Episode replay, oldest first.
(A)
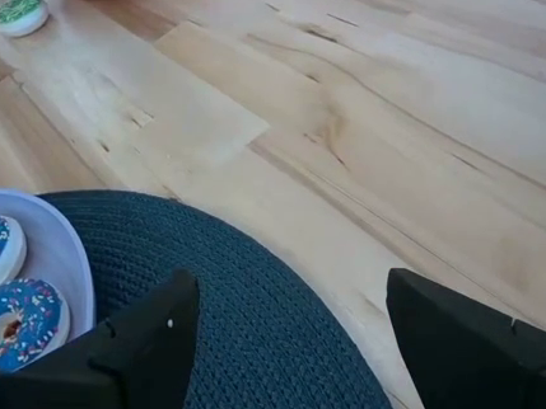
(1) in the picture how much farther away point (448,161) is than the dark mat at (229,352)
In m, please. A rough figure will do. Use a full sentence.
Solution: Along the optical axis, point (448,161) lies beyond the dark mat at (229,352) by 0.04 m.
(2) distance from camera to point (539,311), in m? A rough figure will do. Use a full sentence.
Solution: The z-distance from the camera to point (539,311) is 0.16 m.
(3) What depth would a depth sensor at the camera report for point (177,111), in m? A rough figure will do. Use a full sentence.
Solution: From the viewpoint of this photo, point (177,111) is 0.27 m away.
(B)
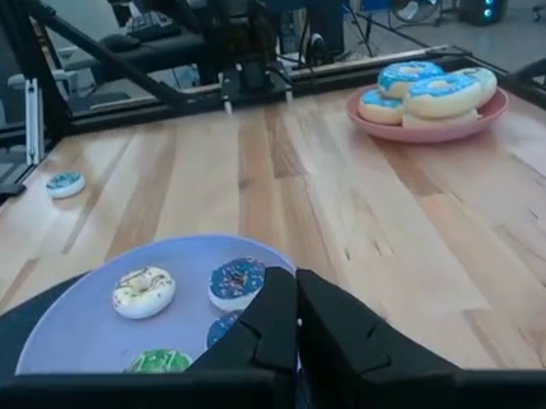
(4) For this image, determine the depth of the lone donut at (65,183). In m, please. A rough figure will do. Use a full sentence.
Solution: The lone donut at (65,183) has a depth from the camera of 0.52 m.
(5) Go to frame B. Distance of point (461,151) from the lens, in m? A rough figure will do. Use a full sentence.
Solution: The range from the camera to point (461,151) is 0.48 m.
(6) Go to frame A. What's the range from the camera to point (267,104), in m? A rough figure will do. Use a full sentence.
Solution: Along the camera's viewing axis, point (267,104) is 0.26 m out.
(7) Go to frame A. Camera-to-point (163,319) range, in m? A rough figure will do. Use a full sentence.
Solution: The estimated depth of point (163,319) from the camera is 0.08 m.
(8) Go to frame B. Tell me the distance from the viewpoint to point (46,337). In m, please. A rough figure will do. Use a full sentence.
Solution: The distance between the camera and point (46,337) comes out to 0.28 m.
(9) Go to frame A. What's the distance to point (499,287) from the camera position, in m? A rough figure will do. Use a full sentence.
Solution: The distance between the camera and point (499,287) comes out to 0.17 m.
